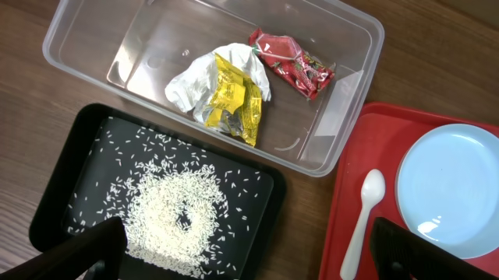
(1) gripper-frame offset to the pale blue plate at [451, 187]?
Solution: 29.3 cm to the right, then 14.9 cm down, then 22.7 cm forward
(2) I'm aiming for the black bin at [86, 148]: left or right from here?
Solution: Left
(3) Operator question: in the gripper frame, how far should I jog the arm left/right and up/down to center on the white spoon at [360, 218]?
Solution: 15.4 cm to the right, then 18.0 cm down
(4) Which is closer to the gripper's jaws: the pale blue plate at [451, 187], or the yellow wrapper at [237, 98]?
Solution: The yellow wrapper
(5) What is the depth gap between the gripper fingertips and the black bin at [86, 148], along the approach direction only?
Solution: Approx. 21.7 cm
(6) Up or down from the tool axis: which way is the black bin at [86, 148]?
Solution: Down
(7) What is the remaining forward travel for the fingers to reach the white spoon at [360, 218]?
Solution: Approx. 19.7 cm
